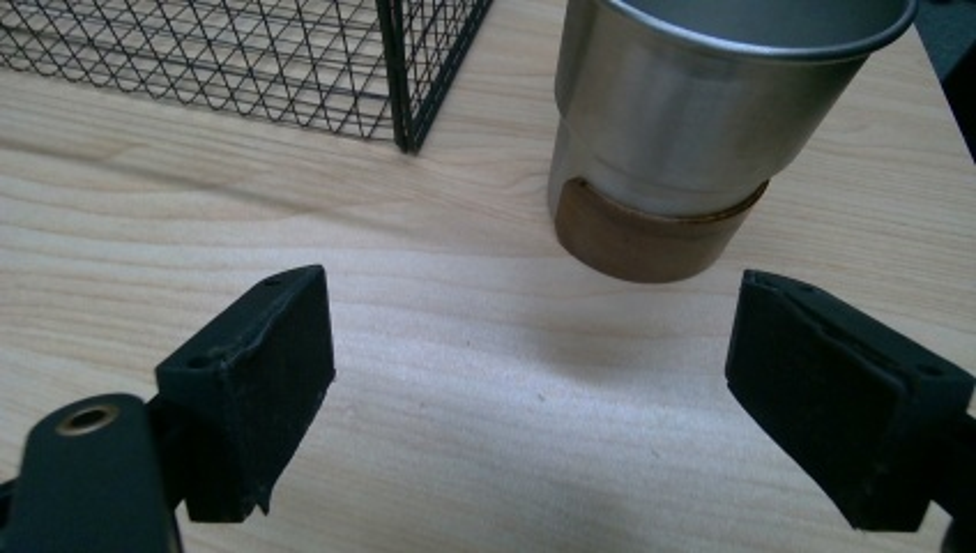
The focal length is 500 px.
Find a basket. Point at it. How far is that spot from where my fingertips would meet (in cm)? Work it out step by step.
Where the fingertips would meet: at (526, 314), depth ≈ 11.2 cm
Basket: at (224, 70), depth ≈ 21.9 cm
Ahead = object depth − fingertip depth = 21.9 − 11.2 = 10.7 cm
Right of the fingertips ≈ -12.4 cm
Down from the fingertips ≈ -10.0 cm
Distance = √(ahead² + right² + down²) = √(10.7² + (-12.4)² + (-10.0)²) = 19.2 cm
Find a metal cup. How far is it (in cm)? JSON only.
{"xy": [700, 84], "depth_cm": 10.4}
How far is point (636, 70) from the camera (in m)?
0.110
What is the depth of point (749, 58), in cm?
9.5
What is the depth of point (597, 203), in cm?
14.6
